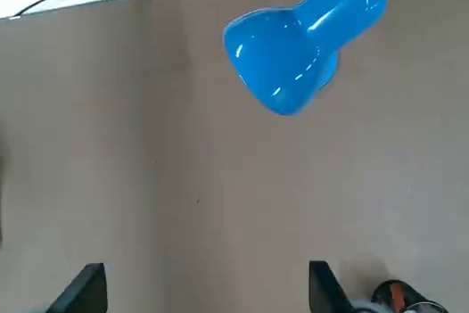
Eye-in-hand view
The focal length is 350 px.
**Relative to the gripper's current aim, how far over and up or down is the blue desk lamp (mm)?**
72 mm right, then 130 mm up.

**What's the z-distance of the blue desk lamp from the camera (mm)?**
292 mm.

